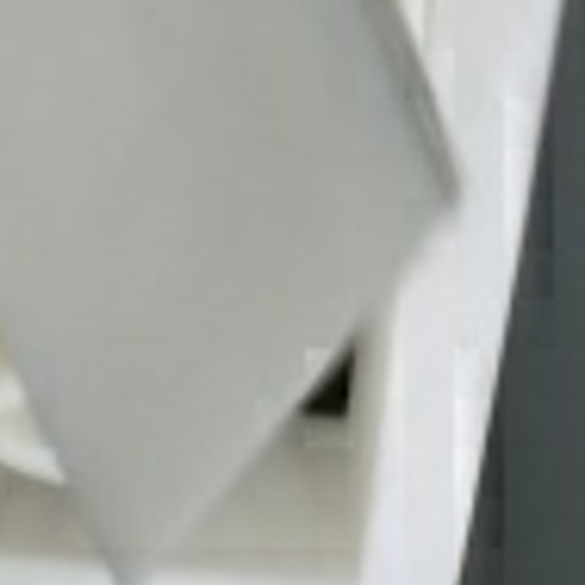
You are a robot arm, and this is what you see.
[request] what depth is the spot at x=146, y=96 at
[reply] Approximately 83 millimeters.
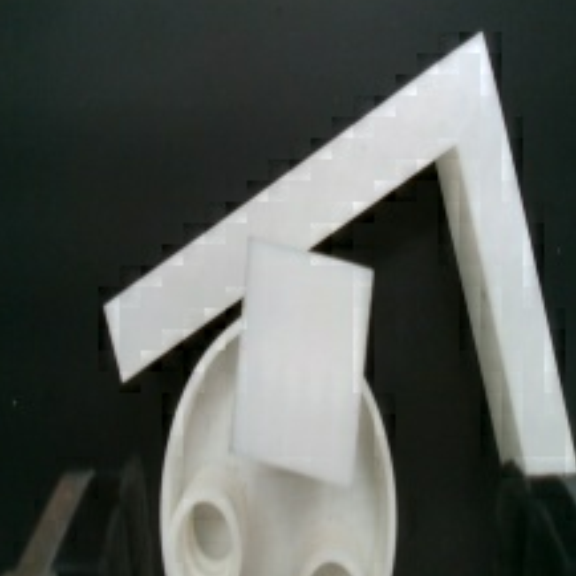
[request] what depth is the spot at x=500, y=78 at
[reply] Approximately 199 millimeters.
